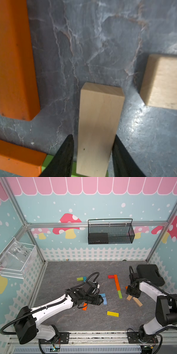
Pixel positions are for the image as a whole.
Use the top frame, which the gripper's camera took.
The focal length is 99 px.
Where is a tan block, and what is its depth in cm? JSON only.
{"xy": [101, 114], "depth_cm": 7.2}
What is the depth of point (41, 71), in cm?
9.0
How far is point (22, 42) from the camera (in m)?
0.07
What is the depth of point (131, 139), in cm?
10.1
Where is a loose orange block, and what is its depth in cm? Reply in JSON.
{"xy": [4, 61], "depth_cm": 7.4}
